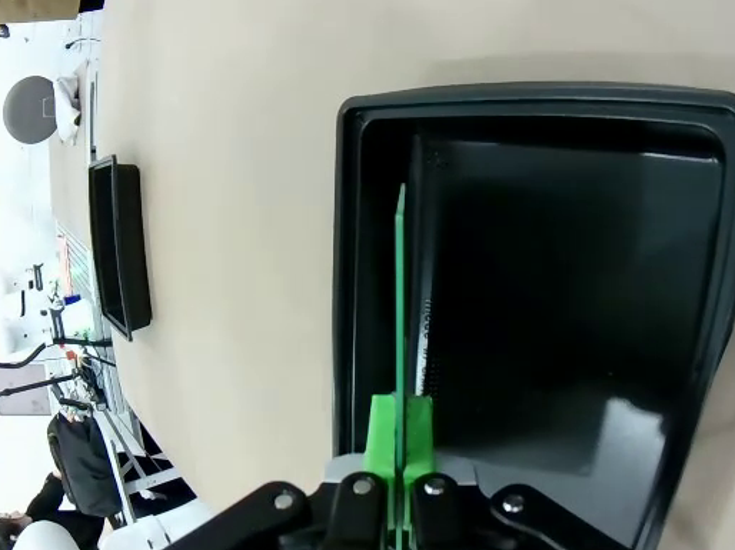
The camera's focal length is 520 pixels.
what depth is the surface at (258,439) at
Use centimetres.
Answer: 35.1
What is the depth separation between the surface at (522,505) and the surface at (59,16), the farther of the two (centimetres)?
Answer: 169.8
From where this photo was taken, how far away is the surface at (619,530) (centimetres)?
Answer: 14.5
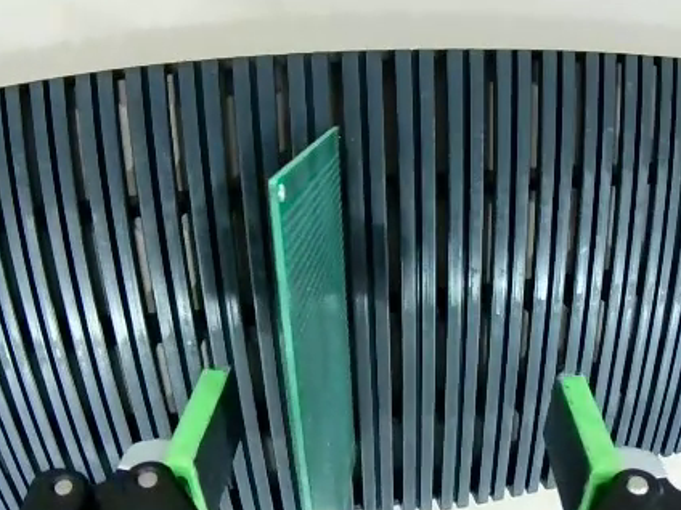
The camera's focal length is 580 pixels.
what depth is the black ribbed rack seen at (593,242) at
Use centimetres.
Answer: 19.1
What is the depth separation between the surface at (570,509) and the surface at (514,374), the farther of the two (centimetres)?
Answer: 9.7
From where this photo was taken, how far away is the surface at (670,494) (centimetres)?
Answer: 9.0
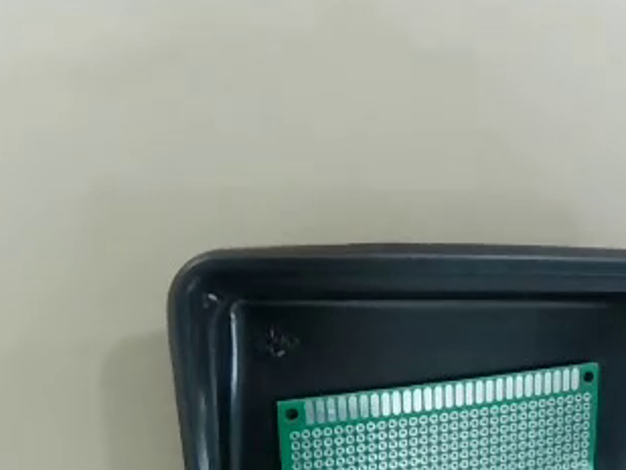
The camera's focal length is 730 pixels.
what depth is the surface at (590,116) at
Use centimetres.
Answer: 17.0
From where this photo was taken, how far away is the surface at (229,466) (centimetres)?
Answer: 15.7
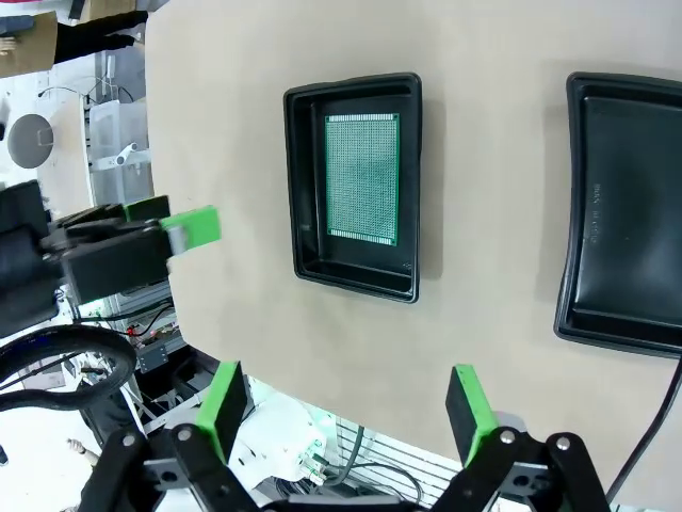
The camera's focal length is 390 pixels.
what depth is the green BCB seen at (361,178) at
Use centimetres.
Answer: 35.1
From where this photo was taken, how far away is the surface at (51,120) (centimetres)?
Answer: 133.4
